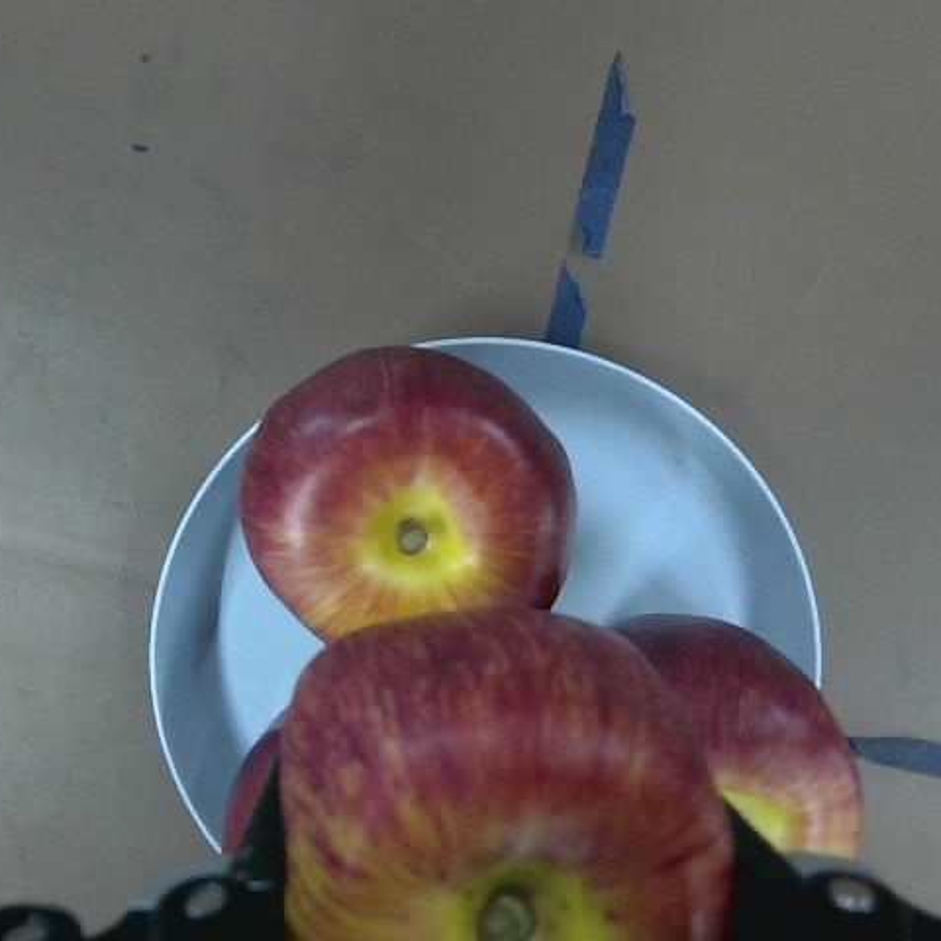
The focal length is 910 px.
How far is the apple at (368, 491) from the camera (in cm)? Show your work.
True span: about 7.2 cm
Endpoints: (240, 511), (568, 460)
Span in the image = sqrt((568 - 240)^2 + (511 - 460)^2) = 332 px
Depth = focal length * true span / span in the image = 910 * 7.2 / 332 = 19.7 cm
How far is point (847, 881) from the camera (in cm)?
10.9
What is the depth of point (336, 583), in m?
0.191
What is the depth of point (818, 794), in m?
0.192
